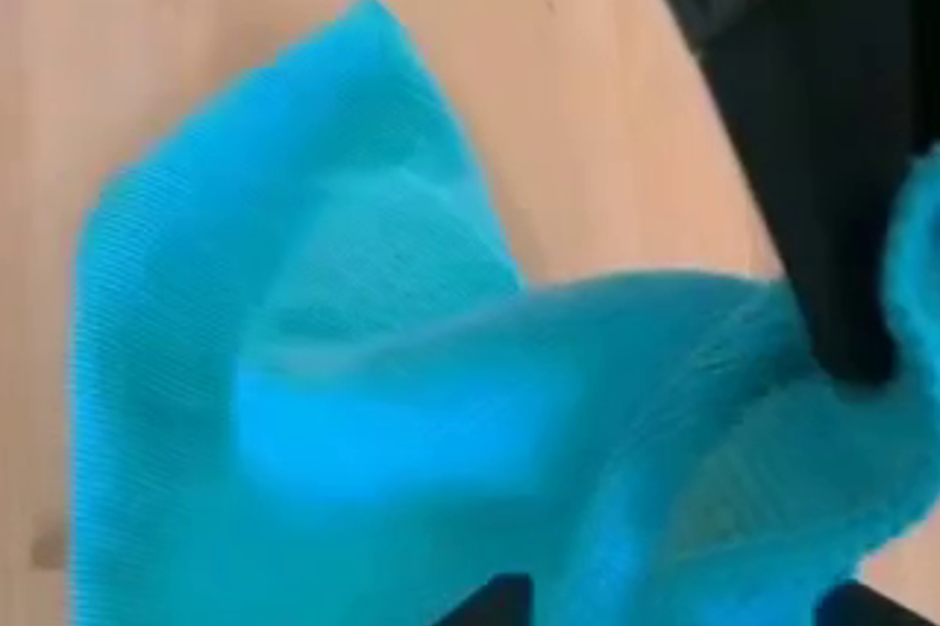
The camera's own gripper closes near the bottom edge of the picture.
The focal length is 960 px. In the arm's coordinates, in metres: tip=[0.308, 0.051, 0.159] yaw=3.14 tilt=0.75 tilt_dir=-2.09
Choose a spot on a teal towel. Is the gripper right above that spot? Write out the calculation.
Teal towel: at (380, 427)
Going straight down, the gripper lands at: (695, 613)
Error right in the picture ≈ -0.015 m
Error up in the picture ≈ 0.053 m
Picture right, in the arm's axes = (cos(yaw), sin(yaw)) = (cos(3.14), sin(3.14)) = (-1.000, 0.002)
Picture up, in the arm's axes = (-sin(yaw), cos(yaw)) = (-0.002, -1.000)
Move = error right * picture right + error up * picture up = -0.015 * (-1.000, 0.002) + 0.053 * (-0.002, -1.000) = (0.015, -0.053) m
Target = tip + move = (0.308, 0.051) + (0.015, -0.053) = (0.323, -0.002) m
Distance to move = sqrt(0.015^2 + (-0.053)^2) = 0.055 m
Lined up (within 0.02 m)? 0.055 >= 0.02, so no
